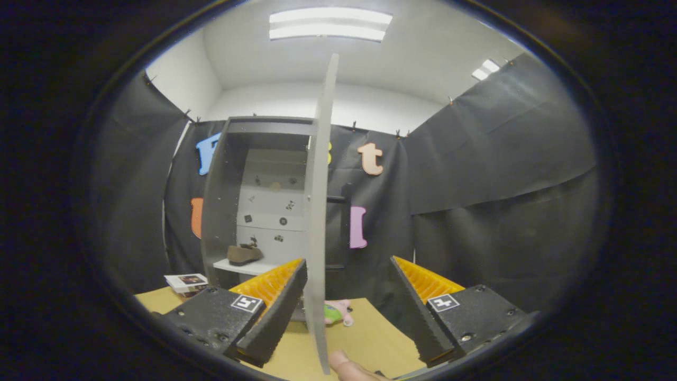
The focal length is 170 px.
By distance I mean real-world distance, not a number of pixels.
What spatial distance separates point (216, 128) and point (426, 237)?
1778 millimetres

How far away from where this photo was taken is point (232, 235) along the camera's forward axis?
2.172 ft

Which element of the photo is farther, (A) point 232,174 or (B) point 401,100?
(B) point 401,100

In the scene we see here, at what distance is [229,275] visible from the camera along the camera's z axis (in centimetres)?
55.4

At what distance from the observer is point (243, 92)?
163.1cm

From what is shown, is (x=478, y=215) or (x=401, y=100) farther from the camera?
(x=401, y=100)

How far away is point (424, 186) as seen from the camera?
1044 mm

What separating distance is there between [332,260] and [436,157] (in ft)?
3.230

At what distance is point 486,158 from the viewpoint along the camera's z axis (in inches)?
22.37

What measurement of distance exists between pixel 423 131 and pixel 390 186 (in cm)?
51.5

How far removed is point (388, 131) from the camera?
4.558ft

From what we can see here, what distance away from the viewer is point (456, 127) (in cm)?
73.5

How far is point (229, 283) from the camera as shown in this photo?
1.748ft

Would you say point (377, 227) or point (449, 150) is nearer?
point (449, 150)

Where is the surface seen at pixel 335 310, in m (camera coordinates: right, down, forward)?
(-0.036, 0.537, 0.574)

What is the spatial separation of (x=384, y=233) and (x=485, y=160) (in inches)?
31.92

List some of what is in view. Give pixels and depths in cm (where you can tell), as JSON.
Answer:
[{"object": "wooden tabletop", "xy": [371, 338]}, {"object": "dark handle", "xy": [345, 223]}, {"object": "booklet", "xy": [186, 281]}, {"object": "brown shoe", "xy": [245, 254], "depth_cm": 56.2}, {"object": "grey shoe cabinet", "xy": [222, 211], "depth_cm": 57.7}]

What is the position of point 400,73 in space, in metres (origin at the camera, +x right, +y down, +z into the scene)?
(0.698, -1.747, 1.503)
